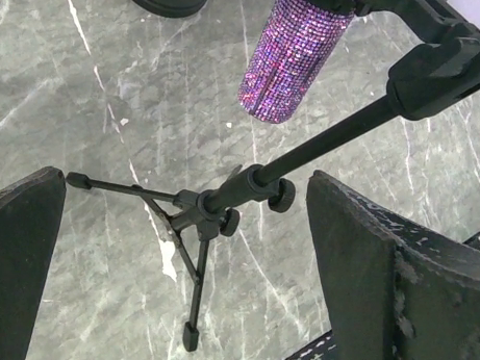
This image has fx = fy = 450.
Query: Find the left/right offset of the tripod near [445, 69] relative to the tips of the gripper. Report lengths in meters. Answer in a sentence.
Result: With respect to the gripper tips, the lateral displacement of the tripod near [445, 69] is 0.084 m to the right.
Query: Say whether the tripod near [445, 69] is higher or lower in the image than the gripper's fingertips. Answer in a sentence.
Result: In the image, the tripod near [445, 69] appears higher than the gripper's fingertips.
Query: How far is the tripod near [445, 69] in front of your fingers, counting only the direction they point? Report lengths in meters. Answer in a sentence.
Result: The axial distance from the jaws to the tripod near [445, 69] is 0.025 m.
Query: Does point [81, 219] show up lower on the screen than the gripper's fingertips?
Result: Yes.
